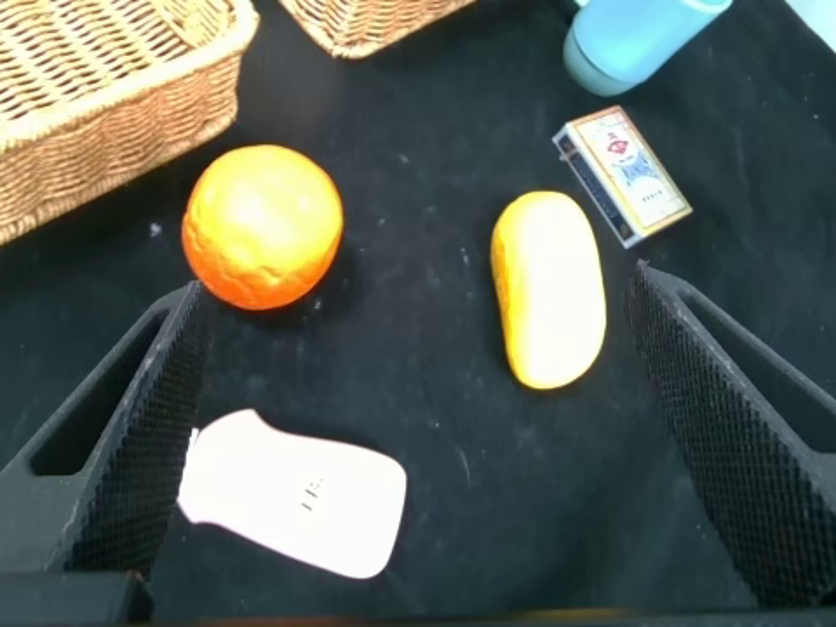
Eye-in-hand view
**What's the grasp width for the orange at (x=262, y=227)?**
67 millimeters

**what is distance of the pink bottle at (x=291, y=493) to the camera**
235 millimeters

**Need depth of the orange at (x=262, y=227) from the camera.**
235 millimeters

